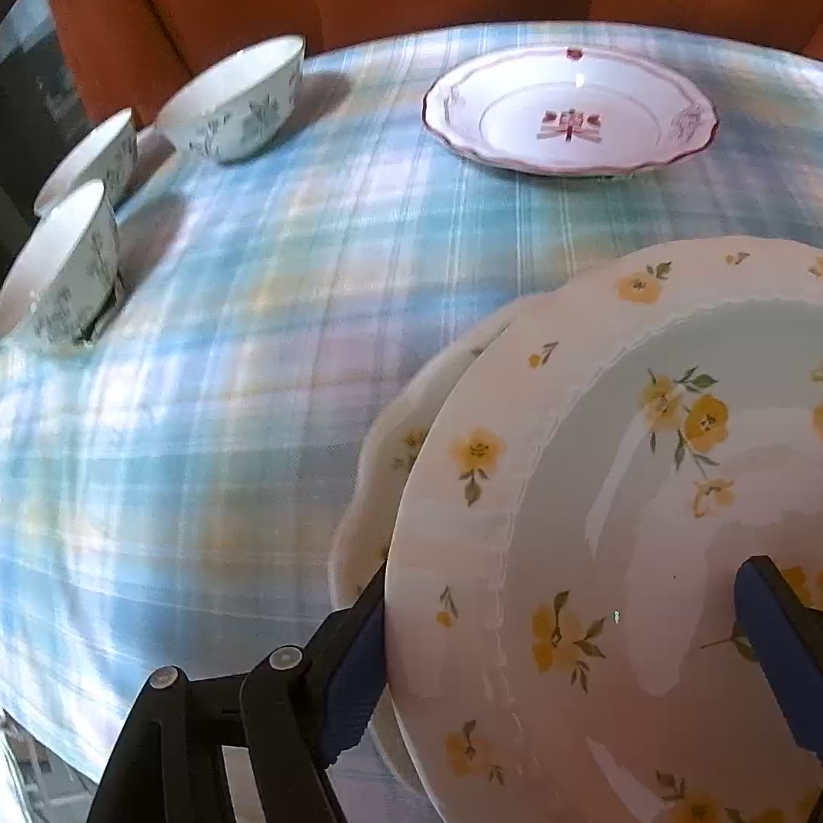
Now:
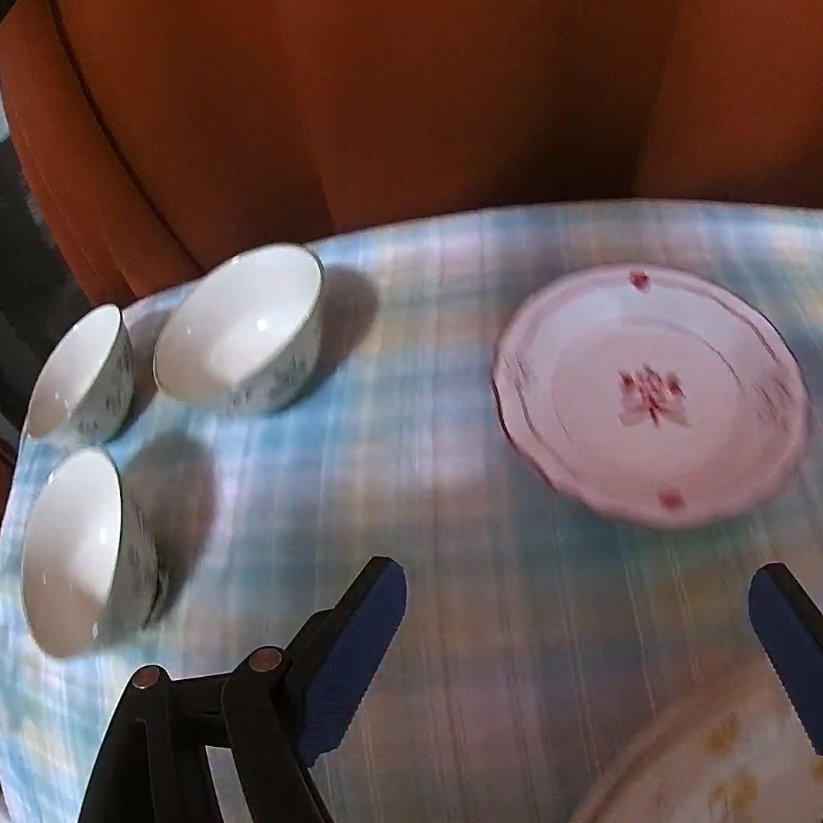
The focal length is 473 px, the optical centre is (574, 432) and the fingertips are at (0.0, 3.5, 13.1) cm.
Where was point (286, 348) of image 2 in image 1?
[263, 81]
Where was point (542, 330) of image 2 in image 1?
[476, 76]
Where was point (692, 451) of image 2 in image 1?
[598, 154]
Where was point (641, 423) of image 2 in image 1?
[555, 137]
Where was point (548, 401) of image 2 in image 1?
[471, 117]
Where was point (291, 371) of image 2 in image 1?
[264, 106]
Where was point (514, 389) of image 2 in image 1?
[441, 103]
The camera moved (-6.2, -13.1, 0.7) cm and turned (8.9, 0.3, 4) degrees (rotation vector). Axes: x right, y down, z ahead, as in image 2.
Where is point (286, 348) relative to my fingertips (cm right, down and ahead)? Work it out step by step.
Match in image 1: (263, 81)
Lens distortion: too large to triangulate
Depth by eye ≈ 20.9 cm
Right of the camera ≈ -14.9 cm
Down from the camera ≈ -4.3 cm
Offset = (right, down, depth) - fingertips = (-14.9, -4.3, 20.9) - (0.0, 3.5, 13.1) = (-14.9, -7.8, 7.8) cm
Between the fingers? no
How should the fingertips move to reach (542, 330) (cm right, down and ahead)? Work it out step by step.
Match in image 1: (476, 76)
Lens distortion: too large to triangulate
Depth by eye ≈ 27.1 cm
Right of the camera = (x - centre x) × depth / focal length = (542 - 574) × 27.1 / 473 = -1.8 cm
Down from the camera = (y - centre y) × depth / focal length = (330 - 432) × 27.1 / 473 = -5.8 cm
Offset = (right, down, depth) - fingertips = (-1.8, -5.8, 27.1) - (0.0, 3.5, 13.1) = (-1.8, -9.3, 14.0) cm
Between the fingers? no
